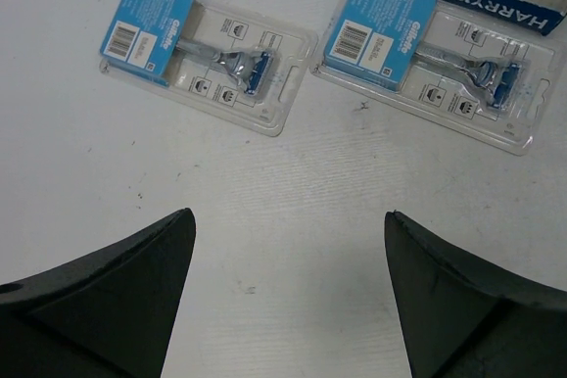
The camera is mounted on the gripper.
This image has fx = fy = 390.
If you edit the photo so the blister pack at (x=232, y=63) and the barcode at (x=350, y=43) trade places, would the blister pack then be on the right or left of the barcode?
right
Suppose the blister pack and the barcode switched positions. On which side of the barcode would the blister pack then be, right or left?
right
